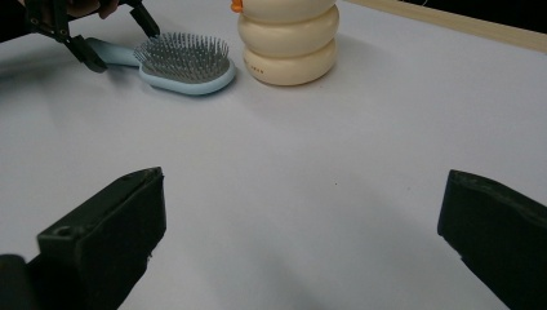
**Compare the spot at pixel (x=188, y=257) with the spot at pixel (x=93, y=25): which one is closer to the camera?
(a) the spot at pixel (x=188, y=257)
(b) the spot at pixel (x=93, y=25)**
(a)

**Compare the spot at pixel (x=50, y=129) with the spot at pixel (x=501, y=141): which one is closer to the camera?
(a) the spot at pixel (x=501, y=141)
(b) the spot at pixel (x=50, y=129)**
(a)

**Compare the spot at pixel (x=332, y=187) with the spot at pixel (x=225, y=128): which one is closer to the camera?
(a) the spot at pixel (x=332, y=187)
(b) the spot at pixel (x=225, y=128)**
(a)

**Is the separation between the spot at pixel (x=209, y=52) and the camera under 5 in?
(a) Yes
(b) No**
(b)

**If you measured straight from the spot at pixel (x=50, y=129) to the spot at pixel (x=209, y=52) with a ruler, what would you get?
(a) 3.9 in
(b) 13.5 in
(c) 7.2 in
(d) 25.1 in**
(c)

